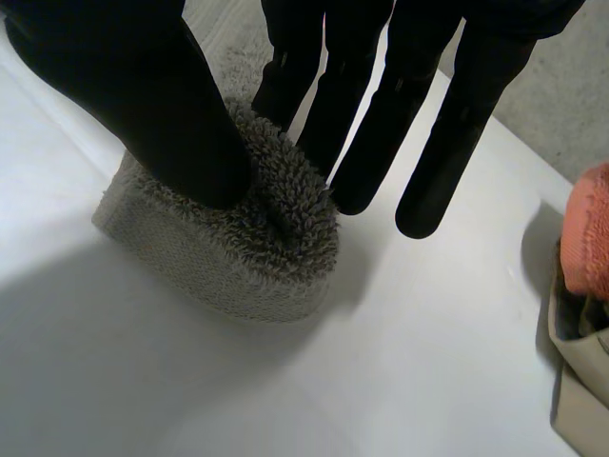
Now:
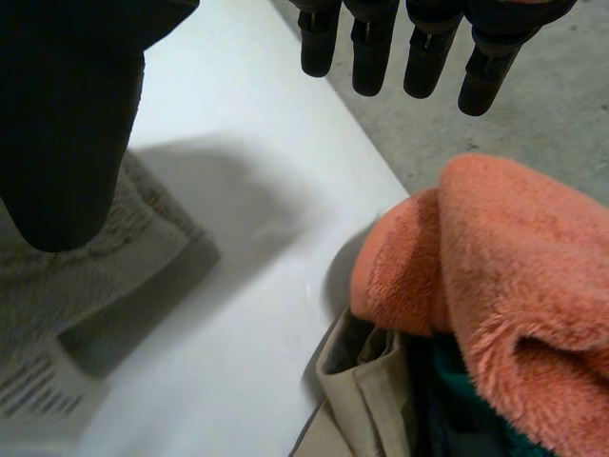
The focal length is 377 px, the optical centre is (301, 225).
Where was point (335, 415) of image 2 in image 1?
[580, 378]
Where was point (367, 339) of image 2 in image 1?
[582, 313]
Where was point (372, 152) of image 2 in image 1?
[512, 138]
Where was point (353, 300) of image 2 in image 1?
[569, 276]
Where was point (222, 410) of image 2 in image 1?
[489, 372]
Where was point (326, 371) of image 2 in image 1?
[561, 340]
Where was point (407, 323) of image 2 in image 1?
out of view
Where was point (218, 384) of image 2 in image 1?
[479, 351]
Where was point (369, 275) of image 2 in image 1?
[582, 252]
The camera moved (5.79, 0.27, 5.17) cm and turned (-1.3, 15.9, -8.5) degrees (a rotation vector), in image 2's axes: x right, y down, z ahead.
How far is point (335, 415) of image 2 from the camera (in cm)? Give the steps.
Same point in image 1: (580, 378)
Lens distortion: small
Corrected for the turn = (580, 378) rotated by (1.3, -15.9, 8.5) degrees = (421, 375)
Shift in x = 421 - 335 = 86 px
Pixels from centre = 421 - 301 = 120 px
Depth = (focal length * move right - pixels from centre * move ahead) / shift = (377 * 5.79 - 120 * 5.17) / 86 = (2182.83 - 620.4) / 86 = 1562.43 / 86 = 18.2 cm
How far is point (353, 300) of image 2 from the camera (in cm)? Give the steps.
Same point in image 1: (569, 276)
Lens distortion: small
Corrected for the turn = (569, 276) rotated by (1.3, -15.9, 8.5) degrees = (426, 288)
Shift in x = 426 - 353 = 73 px
Pixels from centre = 426 - 301 = 125 px
Depth = (focal length * move right - pixels from centre * move ahead) / shift = (377 * 5.79 - 125 * 5.17) / 73 = (2182.83 - 646.25) / 73 = 1536.58 / 73 = 21.0 cm
